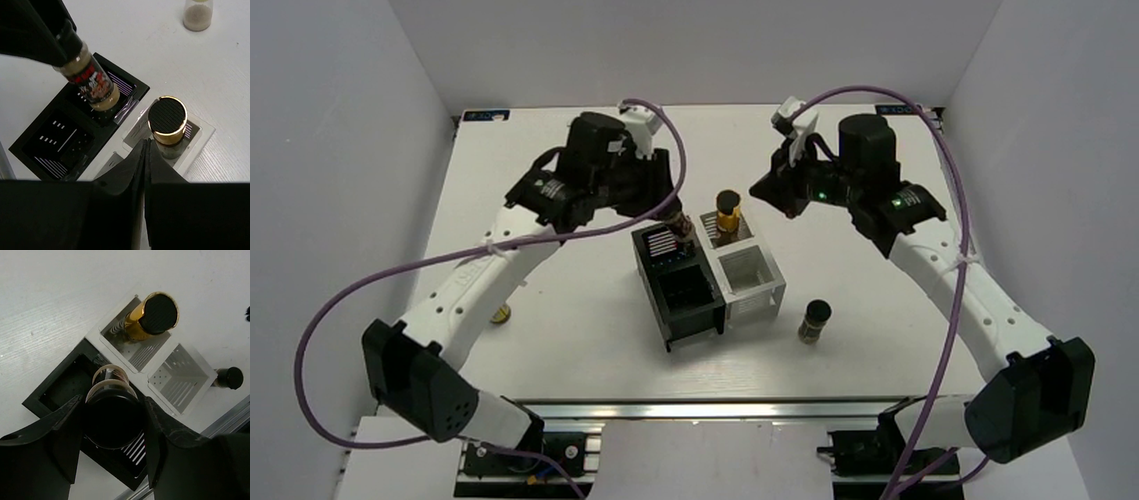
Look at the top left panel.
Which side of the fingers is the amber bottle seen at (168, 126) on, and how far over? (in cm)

right by 1.8

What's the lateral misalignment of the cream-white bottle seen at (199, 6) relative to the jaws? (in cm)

right by 8.8

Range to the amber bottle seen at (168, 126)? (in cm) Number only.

21.9

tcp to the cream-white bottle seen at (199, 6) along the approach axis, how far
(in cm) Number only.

36.0

